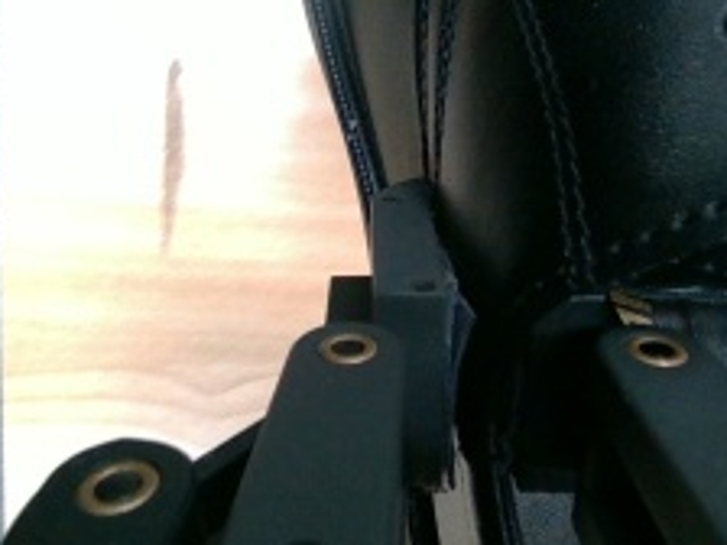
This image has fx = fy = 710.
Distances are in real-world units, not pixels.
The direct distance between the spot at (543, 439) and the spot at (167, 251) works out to 261 millimetres.
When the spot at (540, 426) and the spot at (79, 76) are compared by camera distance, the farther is the spot at (79, 76).
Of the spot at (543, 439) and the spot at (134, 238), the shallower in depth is the spot at (543, 439).
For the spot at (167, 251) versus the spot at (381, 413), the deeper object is the spot at (167, 251).
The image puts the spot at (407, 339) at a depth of 86 millimetres.
